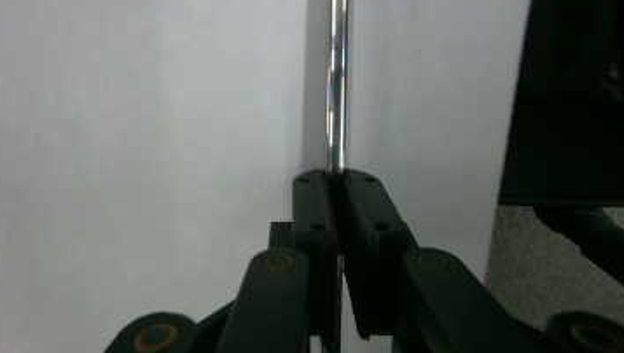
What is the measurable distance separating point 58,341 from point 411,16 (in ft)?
0.479

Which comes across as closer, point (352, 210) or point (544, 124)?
point (352, 210)

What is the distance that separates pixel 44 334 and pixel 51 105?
0.242 ft

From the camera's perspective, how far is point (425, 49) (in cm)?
10.5

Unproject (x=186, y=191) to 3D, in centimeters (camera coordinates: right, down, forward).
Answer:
(-3.7, 0.4, 10.9)

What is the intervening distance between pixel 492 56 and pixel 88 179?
12.0cm

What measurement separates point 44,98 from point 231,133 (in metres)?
0.050

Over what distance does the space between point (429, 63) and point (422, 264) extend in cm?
6.3

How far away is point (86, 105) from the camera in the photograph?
0.100 meters

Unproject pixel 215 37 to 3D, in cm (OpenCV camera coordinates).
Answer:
(-2.5, -3.7, 9.9)

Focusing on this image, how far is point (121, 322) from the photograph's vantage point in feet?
0.390

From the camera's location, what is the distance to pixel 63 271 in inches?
4.42

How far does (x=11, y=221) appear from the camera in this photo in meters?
0.106

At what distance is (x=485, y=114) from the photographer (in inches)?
4.43

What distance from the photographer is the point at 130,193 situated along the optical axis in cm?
10.8

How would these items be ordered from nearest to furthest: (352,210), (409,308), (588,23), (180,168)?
(409,308) → (352,210) → (180,168) → (588,23)

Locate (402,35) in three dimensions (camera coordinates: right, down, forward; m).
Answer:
(0.025, -0.038, 0.104)

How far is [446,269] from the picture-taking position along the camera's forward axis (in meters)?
0.065

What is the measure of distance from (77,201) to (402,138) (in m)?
0.096

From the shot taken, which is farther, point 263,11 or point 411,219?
point 411,219

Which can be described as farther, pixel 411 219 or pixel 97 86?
pixel 411 219

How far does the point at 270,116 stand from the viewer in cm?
10.6

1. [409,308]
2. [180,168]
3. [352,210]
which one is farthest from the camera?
[180,168]
